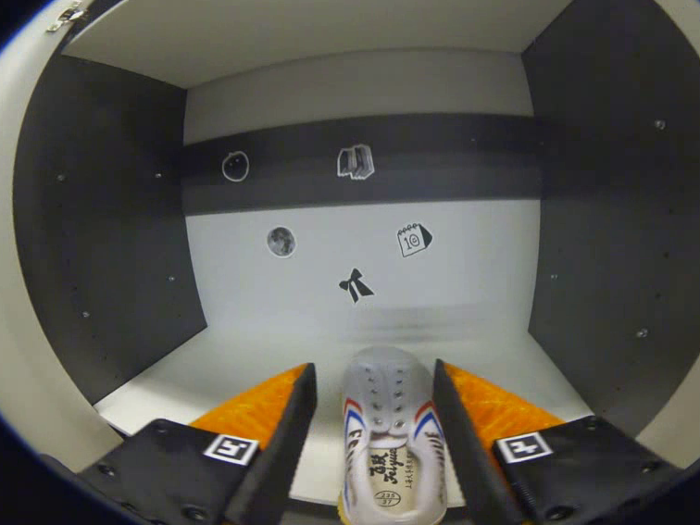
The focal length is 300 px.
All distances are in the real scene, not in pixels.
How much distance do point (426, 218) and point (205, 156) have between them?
0.32 m

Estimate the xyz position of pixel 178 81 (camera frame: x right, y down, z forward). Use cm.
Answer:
(-25.9, -28.7, 29.7)

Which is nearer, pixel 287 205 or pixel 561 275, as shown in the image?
pixel 561 275

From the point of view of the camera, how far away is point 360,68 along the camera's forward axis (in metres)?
0.29

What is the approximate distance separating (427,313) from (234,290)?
0.878ft

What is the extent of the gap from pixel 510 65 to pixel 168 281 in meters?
0.56

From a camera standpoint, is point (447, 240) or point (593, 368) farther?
point (447, 240)

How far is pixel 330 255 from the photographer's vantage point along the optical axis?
36.4cm

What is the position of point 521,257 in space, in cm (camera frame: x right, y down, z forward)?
(21.3, -0.4, 32.6)

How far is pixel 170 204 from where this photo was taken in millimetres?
355

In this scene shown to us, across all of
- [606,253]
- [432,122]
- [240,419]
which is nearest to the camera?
[240,419]

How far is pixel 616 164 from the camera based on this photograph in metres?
0.14

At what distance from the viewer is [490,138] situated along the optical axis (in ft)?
0.96

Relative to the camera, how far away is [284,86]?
0.32m

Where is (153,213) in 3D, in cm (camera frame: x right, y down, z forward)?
(-26.0, -6.7, 32.2)

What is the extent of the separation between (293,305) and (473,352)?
245 millimetres

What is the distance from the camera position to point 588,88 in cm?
14.2

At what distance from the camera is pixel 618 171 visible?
0.14 m

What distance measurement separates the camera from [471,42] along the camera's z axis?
241 mm

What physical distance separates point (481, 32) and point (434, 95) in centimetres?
11.5

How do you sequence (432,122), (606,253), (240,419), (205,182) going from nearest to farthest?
(240,419)
(606,253)
(432,122)
(205,182)

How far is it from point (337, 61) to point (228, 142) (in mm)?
188

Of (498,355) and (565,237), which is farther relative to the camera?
(498,355)
